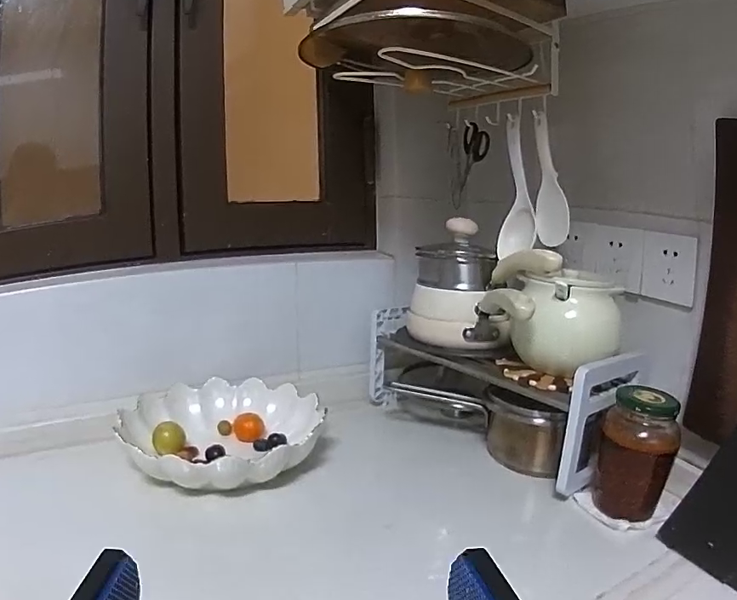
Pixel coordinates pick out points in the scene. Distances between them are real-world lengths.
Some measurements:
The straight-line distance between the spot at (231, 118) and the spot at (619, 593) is 855 millimetres.
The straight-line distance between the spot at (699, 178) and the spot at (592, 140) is 184 millimetres.
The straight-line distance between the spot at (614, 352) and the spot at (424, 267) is 305 millimetres.
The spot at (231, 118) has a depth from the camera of 831 millimetres.
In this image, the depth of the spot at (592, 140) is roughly 714 millimetres.
